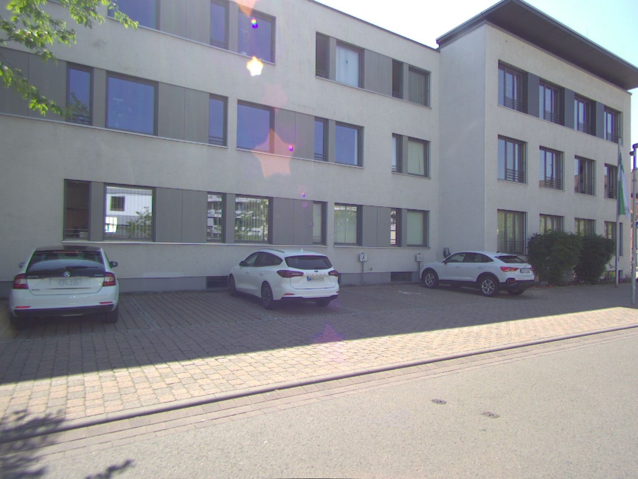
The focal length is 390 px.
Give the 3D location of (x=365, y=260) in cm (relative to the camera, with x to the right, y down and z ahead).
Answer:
(202, 88, 1705)

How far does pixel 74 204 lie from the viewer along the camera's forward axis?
15.8 meters

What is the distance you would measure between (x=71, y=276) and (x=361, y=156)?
1251 centimetres

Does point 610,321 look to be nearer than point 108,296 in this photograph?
No

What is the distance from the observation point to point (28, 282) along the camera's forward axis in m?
6.56

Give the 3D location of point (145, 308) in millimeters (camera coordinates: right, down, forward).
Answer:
(-3889, 1495, 8780)

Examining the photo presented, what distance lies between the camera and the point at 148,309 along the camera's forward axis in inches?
338

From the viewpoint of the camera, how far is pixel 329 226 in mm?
16072

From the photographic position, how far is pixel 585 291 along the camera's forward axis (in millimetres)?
15357

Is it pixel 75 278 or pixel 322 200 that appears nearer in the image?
pixel 75 278

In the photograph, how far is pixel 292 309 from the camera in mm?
9295

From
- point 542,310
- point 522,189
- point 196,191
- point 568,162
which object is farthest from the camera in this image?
point 568,162

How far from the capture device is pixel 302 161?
15347mm

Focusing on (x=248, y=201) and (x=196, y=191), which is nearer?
(x=196, y=191)

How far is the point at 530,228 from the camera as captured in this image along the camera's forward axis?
19.1 meters

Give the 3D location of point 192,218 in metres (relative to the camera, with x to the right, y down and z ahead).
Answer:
(-4.26, -0.67, 13.18)

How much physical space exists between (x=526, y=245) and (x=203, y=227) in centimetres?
1489

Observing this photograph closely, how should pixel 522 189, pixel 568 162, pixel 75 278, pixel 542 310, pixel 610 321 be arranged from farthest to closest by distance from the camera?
pixel 568 162, pixel 522 189, pixel 542 310, pixel 610 321, pixel 75 278

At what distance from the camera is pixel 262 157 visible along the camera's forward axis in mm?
14499

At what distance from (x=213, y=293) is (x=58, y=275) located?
17.0 feet

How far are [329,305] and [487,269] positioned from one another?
6.89 m

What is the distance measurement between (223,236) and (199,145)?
3059mm

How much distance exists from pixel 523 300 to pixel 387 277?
6.52 m
